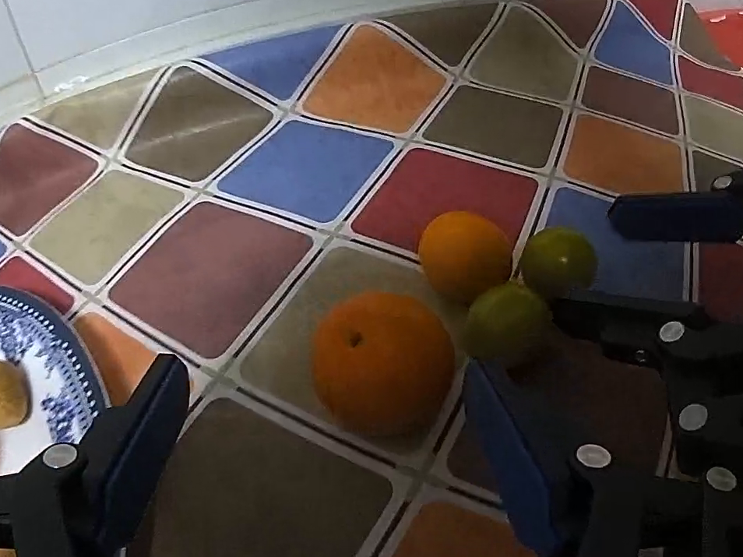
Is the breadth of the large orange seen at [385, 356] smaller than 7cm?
Yep.

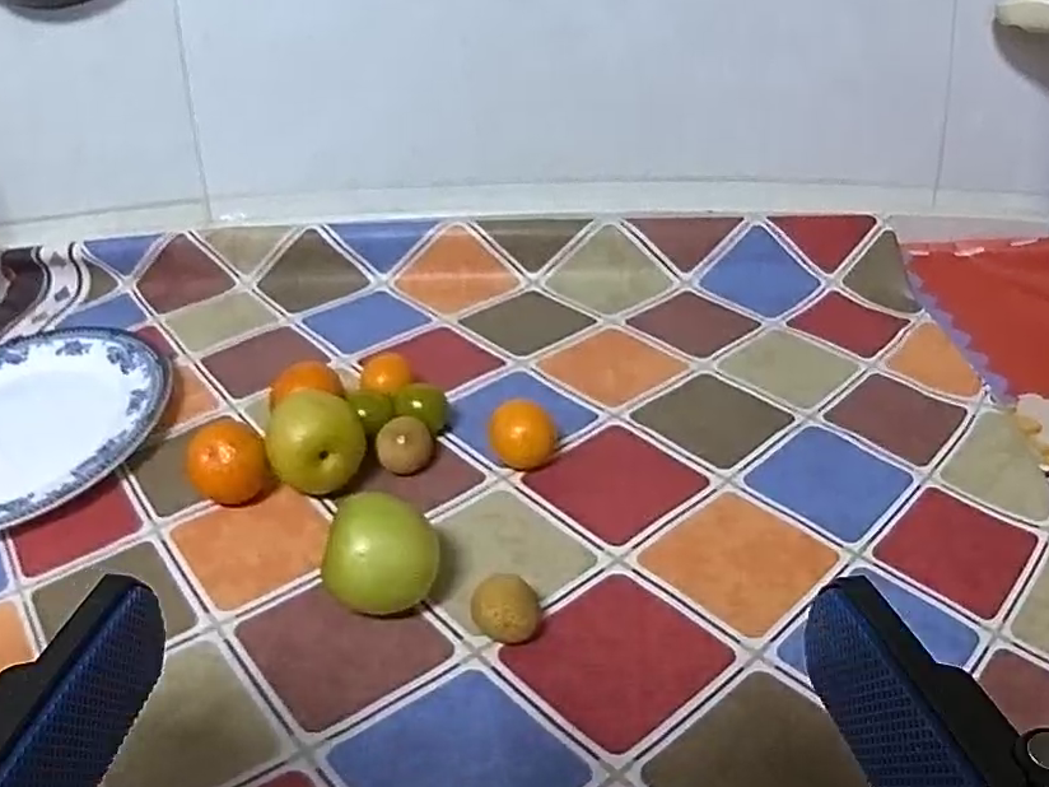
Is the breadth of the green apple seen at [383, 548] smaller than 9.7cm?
Yep.

